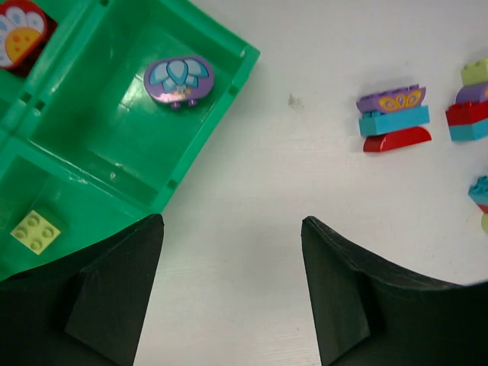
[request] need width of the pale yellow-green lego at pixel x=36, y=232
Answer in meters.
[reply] 0.031 m.
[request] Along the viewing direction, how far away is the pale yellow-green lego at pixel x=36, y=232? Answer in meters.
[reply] 0.273 m.
